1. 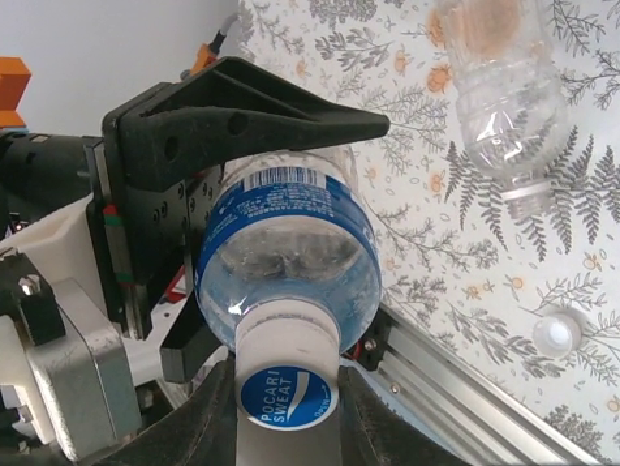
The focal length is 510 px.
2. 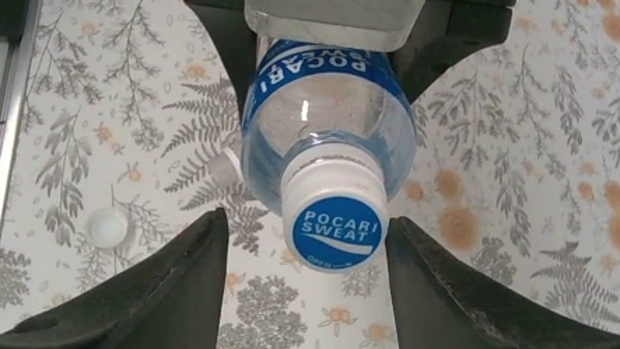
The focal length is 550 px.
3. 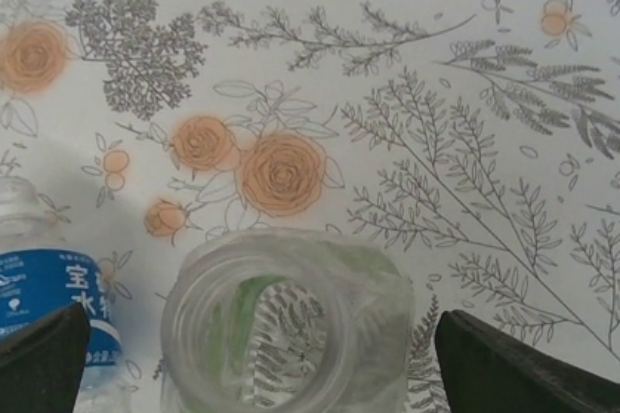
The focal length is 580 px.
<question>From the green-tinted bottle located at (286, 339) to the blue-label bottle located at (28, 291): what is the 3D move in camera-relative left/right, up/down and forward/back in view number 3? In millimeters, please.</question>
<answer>Left 93 mm; up 24 mm; back 41 mm</answer>
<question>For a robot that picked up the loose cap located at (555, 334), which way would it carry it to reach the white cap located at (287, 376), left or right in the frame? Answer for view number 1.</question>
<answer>Left</answer>
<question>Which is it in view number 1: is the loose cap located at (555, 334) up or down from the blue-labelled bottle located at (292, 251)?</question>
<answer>Down</answer>
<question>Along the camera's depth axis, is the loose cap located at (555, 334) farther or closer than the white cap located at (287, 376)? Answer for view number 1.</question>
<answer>Farther</answer>
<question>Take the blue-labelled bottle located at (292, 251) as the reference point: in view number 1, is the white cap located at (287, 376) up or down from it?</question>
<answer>Down</answer>
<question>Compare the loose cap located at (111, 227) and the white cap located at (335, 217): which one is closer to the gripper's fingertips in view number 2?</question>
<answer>The white cap</answer>
